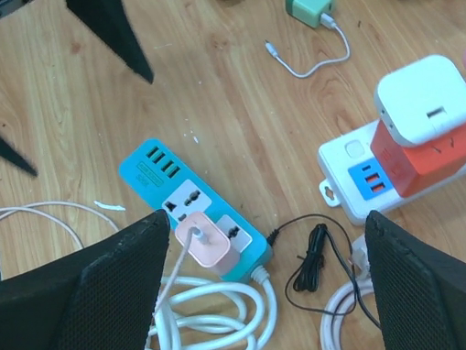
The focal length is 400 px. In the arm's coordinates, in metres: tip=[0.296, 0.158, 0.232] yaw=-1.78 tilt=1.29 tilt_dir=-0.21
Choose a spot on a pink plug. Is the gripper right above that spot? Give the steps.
Pink plug: at (211, 250)
Where the gripper would land: (275, 288)
Offset right in the image ≈ -0.045 m
Offset up in the image ≈ 0.018 m
Image right, in the arm's axes = (cos(yaw), sin(yaw)) = (cos(-1.78), sin(-1.78)) = (-0.208, -0.978)
Image up, in the arm's axes = (-sin(yaw), cos(yaw)) = (0.978, -0.208)
Move = offset right × image right + offset up × image up = -0.045 × (-0.208, -0.978) + 0.018 × (0.978, -0.208) = (0.027, 0.040) m
New position = tip + move = (0.296, 0.158) + (0.027, 0.040) = (0.323, 0.198) m
Length of the move = √(0.027² + 0.040²) = 0.048 m
Lined up (within 0.02 m)? 0.048 ≥ 0.02, so no
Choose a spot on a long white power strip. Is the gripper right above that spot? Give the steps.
Long white power strip: at (343, 152)
Where the gripper would land: (275, 288)
Offset right in the image ≈ 0.062 m
Offset up in the image ≈ 0.117 m
Image right, in the arm's axes = (cos(yaw), sin(yaw)) = (cos(-1.78), sin(-1.78)) = (-0.208, -0.978)
Image up, in the arm's axes = (-sin(yaw), cos(yaw)) = (0.978, -0.208)
Move = offset right × image right + offset up × image up = 0.062 × (-0.208, -0.978) + 0.117 × (0.978, -0.208) = (0.102, -0.085) m
New position = tip + move = (0.296, 0.158) + (0.102, -0.085) = (0.398, 0.073) m
Length of the move = √(0.102² + (-0.085)²) = 0.133 m
Lined up (within 0.02 m)? 0.133 ≥ 0.02, so no
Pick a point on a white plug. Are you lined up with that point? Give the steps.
White plug: at (424, 97)
Where the gripper would land: (275, 288)
Offset right in the image ≈ 0.110 m
Offset up in the image ≈ 0.123 m
Image right, in the arm's axes = (cos(yaw), sin(yaw)) = (cos(-1.78), sin(-1.78)) = (-0.208, -0.978)
Image up, in the arm's axes = (-sin(yaw), cos(yaw)) = (0.978, -0.208)
Move = offset right × image right + offset up × image up = 0.110 × (-0.208, -0.978) + 0.123 × (0.978, -0.208) = (0.097, -0.133) m
New position = tip + move = (0.296, 0.158) + (0.097, -0.133) = (0.393, 0.025) m
Length of the move = √(0.097² + (-0.133)²) = 0.165 m
Lined up (within 0.02 m)? 0.165 ≥ 0.02, so no
